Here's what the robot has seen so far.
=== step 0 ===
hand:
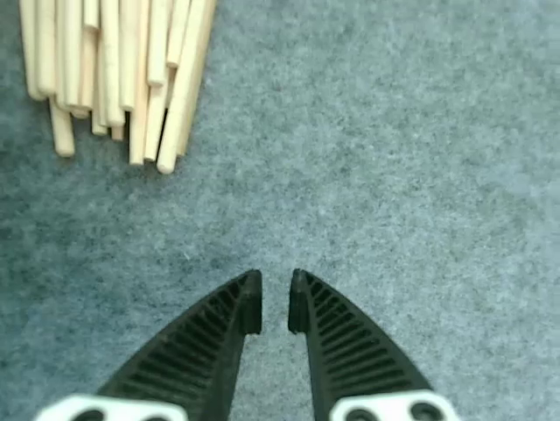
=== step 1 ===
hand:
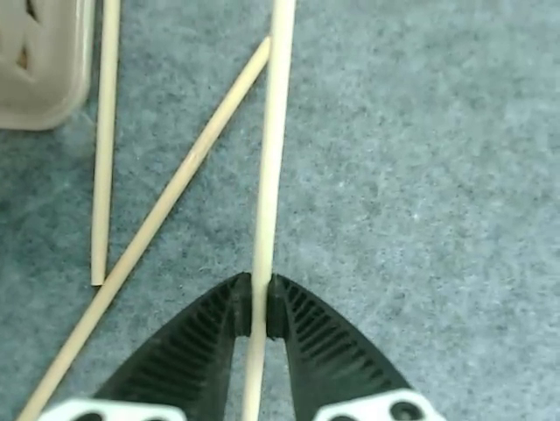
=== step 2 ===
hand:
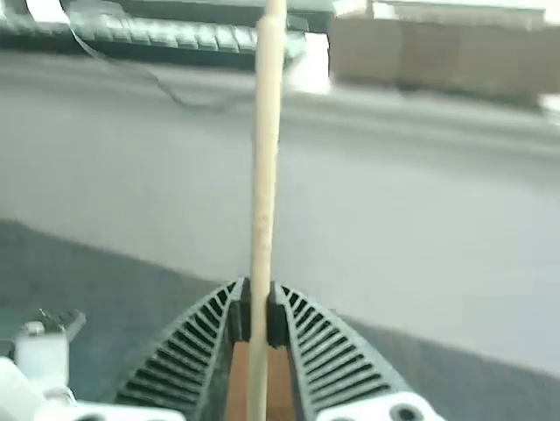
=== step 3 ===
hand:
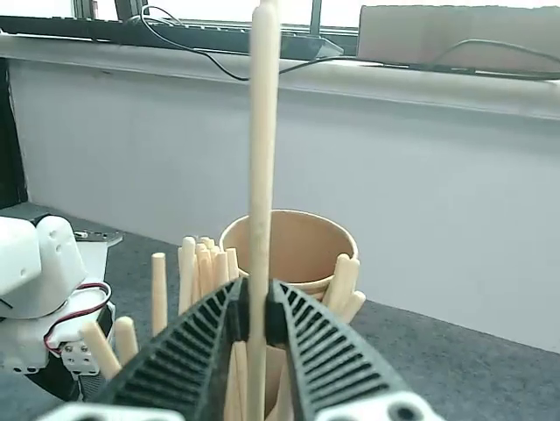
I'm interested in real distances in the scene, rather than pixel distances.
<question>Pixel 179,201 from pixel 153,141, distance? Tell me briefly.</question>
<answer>About 11.9 centimetres apart.</answer>
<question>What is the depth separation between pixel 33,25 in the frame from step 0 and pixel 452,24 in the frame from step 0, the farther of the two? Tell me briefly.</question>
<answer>Estimated 2.9 centimetres.</answer>
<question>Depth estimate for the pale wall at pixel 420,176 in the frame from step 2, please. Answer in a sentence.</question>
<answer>The camera is 37.5 centimetres from the pale wall at pixel 420,176 in the frame from step 2.</answer>
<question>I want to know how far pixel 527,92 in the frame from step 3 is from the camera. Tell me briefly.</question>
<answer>42.8 centimetres from the camera.</answer>
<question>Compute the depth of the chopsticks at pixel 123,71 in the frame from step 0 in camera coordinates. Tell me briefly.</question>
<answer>12.6 centimetres.</answer>
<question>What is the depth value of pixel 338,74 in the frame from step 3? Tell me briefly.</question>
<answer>Maybe 49.9 centimetres.</answer>
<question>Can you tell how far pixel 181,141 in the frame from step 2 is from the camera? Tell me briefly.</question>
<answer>47.5 centimetres, roughly.</answer>
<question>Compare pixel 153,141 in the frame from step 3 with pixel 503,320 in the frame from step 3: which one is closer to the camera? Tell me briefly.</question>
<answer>pixel 503,320 in the frame from step 3</answer>
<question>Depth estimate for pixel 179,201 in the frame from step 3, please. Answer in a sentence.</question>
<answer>Its depth is about 74.6 centimetres.</answer>
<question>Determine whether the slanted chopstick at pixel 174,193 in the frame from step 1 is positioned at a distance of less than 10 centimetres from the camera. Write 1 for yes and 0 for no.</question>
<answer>0</answer>
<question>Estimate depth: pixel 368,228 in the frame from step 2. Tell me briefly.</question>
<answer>42.1 centimetres, roughly.</answer>
